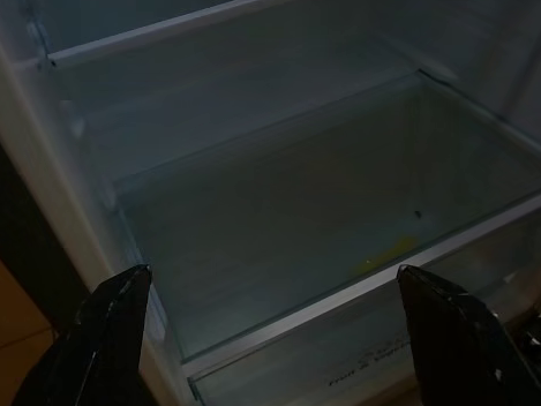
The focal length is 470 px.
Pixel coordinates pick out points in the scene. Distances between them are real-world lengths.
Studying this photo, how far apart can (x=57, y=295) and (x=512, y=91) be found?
17.87 inches

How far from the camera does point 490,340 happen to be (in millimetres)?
76

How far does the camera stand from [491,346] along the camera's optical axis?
0.07 metres

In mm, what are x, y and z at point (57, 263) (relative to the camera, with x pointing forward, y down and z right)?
(207, 28, -97)

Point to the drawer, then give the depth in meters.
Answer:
(361, 287), 0.384 meters

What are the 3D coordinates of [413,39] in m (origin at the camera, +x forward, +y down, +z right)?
(0.560, -0.189, 0.165)

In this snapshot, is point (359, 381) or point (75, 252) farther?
point (359, 381)

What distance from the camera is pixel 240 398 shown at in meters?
0.43

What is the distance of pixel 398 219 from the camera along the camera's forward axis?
634mm

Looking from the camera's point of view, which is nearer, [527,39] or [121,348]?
[121,348]

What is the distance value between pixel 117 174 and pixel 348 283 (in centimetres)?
27.1

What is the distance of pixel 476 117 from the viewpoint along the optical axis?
0.52 m

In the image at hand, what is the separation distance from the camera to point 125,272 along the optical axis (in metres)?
0.10

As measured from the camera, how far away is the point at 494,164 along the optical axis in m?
0.52

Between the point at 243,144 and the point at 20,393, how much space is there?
47.9cm

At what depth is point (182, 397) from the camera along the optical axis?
1.081 feet

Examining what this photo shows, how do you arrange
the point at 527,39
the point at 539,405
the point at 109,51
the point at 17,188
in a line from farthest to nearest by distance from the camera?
1. the point at 527,39
2. the point at 109,51
3. the point at 17,188
4. the point at 539,405

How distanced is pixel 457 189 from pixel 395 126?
0.352ft
